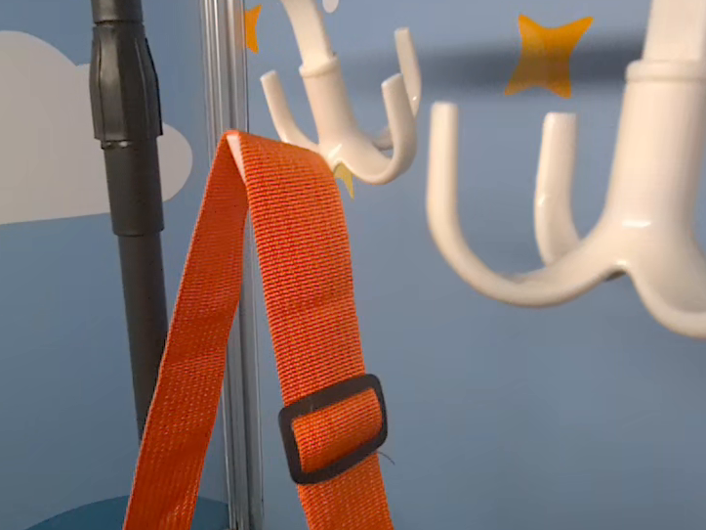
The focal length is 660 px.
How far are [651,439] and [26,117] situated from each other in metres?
0.556

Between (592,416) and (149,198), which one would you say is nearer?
(149,198)

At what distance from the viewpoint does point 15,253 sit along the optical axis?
590mm

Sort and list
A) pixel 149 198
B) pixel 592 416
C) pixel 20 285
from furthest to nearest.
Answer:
1. pixel 20 285
2. pixel 592 416
3. pixel 149 198

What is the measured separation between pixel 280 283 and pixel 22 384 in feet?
1.652

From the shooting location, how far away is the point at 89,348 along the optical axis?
65.5 centimetres

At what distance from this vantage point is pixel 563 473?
0.490 meters

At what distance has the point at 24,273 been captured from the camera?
23.58 inches

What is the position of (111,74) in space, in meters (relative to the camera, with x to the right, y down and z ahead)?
(-0.112, -0.081, 0.299)

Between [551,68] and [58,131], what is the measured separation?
428 mm

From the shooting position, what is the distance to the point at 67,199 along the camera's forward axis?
0.619m

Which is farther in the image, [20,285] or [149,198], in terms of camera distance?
[20,285]

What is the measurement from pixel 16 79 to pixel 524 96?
429 millimetres

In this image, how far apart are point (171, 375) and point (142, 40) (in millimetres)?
150

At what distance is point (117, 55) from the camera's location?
0.300 meters

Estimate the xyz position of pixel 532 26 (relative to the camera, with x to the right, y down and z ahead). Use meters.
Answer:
(0.109, -0.138, 0.464)

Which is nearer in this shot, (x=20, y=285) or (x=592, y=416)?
(x=592, y=416)

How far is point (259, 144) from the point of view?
0.775ft

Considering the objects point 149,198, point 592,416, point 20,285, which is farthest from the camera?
point 20,285

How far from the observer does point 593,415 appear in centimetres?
46.7

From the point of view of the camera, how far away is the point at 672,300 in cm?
14.1

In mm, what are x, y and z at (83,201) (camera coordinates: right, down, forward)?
(-270, -59, 630)

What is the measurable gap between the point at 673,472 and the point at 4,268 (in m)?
0.561
